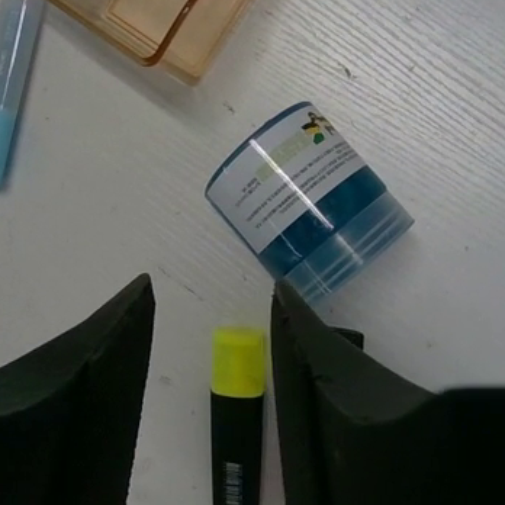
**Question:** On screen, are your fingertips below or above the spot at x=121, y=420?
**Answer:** above

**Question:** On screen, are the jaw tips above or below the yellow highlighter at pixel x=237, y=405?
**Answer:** above

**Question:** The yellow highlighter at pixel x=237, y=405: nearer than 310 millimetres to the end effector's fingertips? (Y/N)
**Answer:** Y

